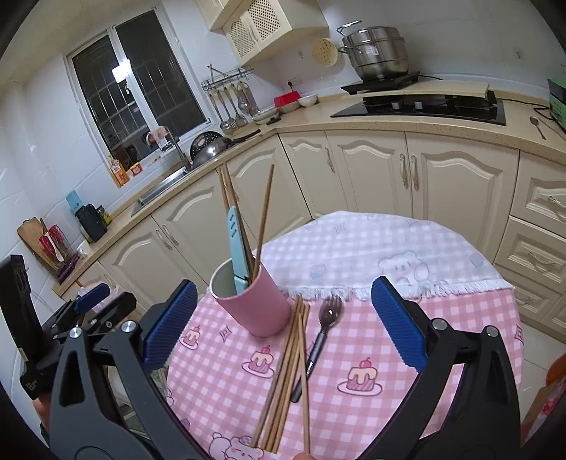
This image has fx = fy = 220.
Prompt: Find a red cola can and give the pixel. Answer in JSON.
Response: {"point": null}

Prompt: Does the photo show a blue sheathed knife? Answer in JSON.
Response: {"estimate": true}

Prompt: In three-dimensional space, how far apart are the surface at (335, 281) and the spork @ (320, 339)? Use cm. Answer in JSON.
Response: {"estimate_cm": 10.2}

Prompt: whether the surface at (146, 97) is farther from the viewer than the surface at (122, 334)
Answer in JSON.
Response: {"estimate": true}

